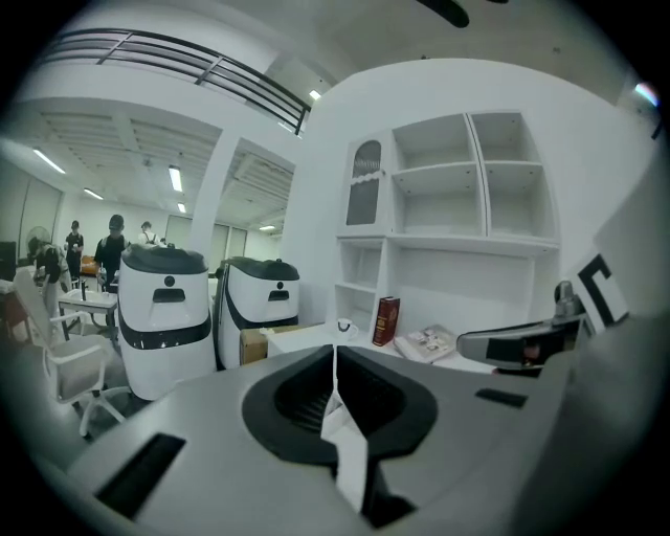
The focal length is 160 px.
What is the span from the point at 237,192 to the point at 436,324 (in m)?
4.126

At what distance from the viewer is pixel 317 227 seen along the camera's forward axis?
1461 mm

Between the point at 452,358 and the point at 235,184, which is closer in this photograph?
the point at 452,358

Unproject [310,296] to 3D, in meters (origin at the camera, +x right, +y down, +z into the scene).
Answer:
(-0.218, 0.279, 1.439)

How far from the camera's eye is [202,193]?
121.4cm

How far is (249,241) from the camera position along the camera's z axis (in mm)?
4573

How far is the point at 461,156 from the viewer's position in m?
0.656

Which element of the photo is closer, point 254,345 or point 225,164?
point 254,345

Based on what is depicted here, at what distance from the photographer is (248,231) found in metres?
4.590

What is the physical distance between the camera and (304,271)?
1.540 metres

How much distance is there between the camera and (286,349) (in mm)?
561

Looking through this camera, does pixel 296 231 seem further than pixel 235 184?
No

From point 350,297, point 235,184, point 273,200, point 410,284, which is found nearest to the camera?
point 410,284

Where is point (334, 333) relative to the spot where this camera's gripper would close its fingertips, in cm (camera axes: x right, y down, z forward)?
(-0.5, 29.7, 68.3)

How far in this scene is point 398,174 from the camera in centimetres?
68.7

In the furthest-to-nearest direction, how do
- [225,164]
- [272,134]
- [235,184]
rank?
[235,184], [272,134], [225,164]

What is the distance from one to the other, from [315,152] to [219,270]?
5.483ft

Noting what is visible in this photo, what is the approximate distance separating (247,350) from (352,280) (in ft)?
2.368

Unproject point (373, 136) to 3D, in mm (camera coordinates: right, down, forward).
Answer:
(236, -784, 779)

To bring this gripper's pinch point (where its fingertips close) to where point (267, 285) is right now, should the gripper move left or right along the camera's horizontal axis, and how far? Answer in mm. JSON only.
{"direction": "left", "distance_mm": 458}

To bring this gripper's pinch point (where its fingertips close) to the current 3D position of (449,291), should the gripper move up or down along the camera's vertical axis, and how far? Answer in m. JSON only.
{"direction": "down", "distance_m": 0.074}

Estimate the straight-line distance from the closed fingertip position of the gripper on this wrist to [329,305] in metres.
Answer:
0.831

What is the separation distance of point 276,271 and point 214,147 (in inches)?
95.99

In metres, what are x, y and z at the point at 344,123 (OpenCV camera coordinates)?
(0.120, -1.561, 1.364)

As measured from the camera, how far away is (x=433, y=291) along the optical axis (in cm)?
75.6

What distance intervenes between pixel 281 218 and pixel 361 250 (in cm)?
377.8

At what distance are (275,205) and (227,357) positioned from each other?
3715mm
